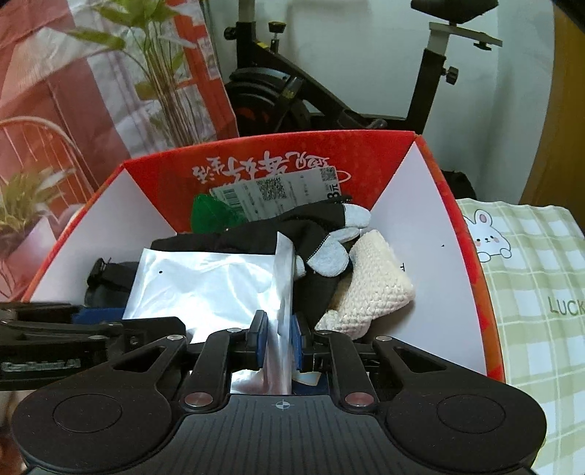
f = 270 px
what is distance of the box at (x=453, y=263) to the camera
Use inches. -> The camera is 4.7 inches from the box at (x=453, y=263).
What's the as-the-crow-flies distance from the box at (x=453, y=263) to pixel (x=222, y=41) (inches)? -> That's roughly 39.5 inches.
How far does pixel (x=222, y=41) lie from the point of view of this shot (inches)? -> 28.3 inches from the camera.
Which is more close to camera, pixel (x=471, y=423) or pixel (x=355, y=266)? -> Pretty sure it's pixel (x=471, y=423).
Compare the depth of pixel (x=340, y=353) and pixel (x=176, y=274); which is closer to the camera? -> Pixel (x=340, y=353) is the nearer one.
Pixel (x=209, y=254) or pixel (x=207, y=112), farther from camera? -> Pixel (x=207, y=112) is further.
